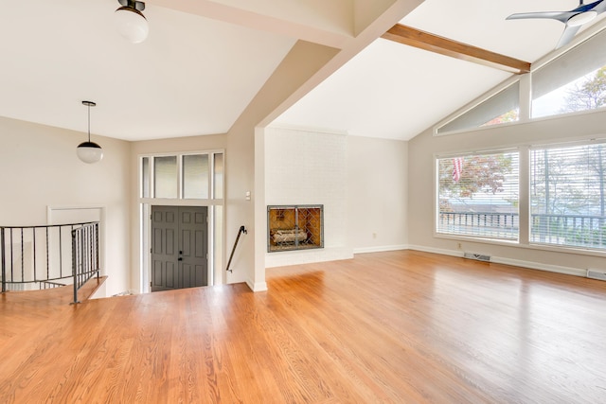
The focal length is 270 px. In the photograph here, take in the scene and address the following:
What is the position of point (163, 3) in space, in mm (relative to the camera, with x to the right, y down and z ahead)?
(-748, -1065, 1428)

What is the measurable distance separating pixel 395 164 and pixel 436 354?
5220 millimetres

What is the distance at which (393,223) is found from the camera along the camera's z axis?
22.2 ft

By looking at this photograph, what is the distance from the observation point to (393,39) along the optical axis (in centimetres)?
358

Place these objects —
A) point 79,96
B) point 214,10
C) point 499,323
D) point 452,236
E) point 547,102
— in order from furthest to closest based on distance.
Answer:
point 452,236 → point 547,102 → point 79,96 → point 499,323 → point 214,10

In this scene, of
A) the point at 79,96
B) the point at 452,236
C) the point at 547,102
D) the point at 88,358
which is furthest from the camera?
the point at 452,236

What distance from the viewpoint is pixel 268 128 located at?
17.2 feet

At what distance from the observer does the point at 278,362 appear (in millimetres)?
2148

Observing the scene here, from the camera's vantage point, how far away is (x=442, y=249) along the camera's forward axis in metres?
6.26

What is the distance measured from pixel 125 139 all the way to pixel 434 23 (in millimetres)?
6520

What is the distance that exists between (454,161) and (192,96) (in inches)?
220

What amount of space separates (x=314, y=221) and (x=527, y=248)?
4.10m

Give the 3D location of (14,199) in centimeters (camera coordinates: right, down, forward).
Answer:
(-497, -5, 459)

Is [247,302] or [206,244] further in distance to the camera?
[206,244]

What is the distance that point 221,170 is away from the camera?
5926mm

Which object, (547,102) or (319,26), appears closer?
(319,26)

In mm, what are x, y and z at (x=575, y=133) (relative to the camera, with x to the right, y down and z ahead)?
(4633, -1160, 4535)

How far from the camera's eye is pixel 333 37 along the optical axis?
5.62 ft

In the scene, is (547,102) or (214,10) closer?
(214,10)

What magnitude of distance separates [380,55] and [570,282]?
15.1 ft

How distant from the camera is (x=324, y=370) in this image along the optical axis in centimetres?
205

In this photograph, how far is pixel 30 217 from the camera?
4.79 metres

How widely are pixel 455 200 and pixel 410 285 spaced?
10.1 feet
